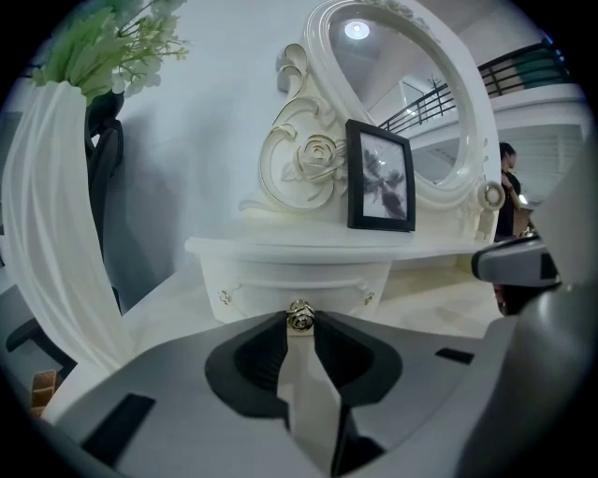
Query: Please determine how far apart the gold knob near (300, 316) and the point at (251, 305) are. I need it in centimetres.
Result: 4.5
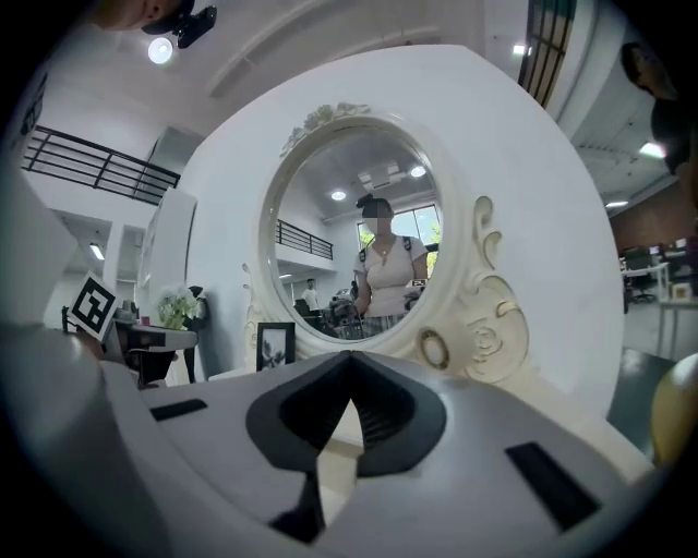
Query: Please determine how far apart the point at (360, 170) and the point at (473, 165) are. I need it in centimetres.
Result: 28.0
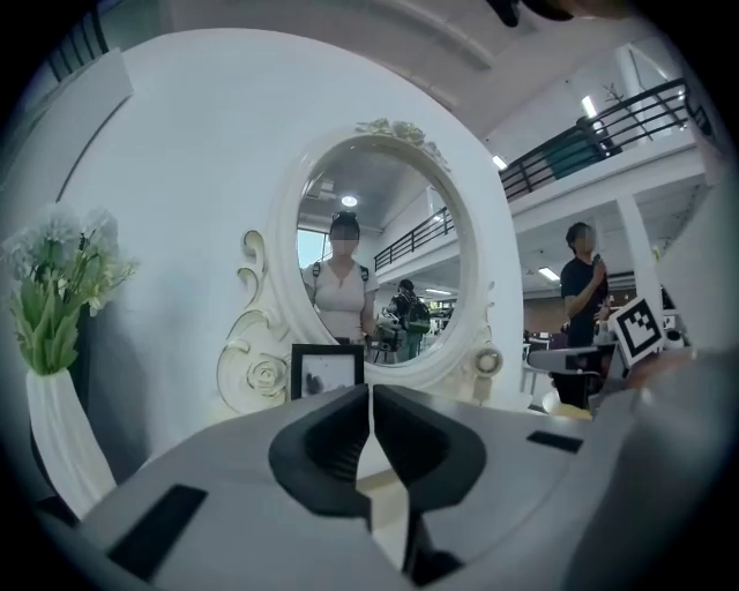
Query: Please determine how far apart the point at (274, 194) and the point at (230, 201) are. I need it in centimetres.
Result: 8.5
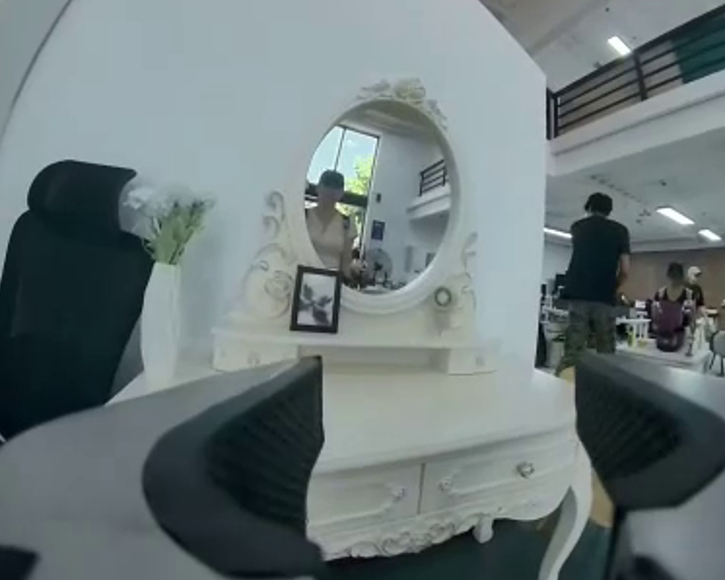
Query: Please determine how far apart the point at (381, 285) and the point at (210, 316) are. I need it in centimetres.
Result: 46.6
